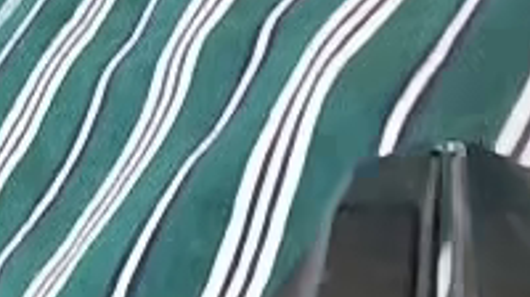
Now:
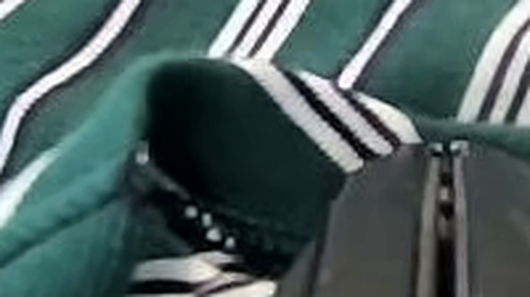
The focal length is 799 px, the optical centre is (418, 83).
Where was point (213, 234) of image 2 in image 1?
moved
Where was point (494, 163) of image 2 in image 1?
on the gripper
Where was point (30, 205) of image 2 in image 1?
moved
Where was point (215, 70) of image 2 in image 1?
moved
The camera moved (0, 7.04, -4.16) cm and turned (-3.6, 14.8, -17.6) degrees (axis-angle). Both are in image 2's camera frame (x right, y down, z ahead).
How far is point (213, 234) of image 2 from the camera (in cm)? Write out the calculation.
Same point in image 1: it moved, so can't triangulate
Depth by eye ~ 9.1 cm
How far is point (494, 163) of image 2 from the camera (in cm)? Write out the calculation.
Same point in image 1: it moves with the camera, so can't triangulate
Depth by eye ~ 7.8 cm
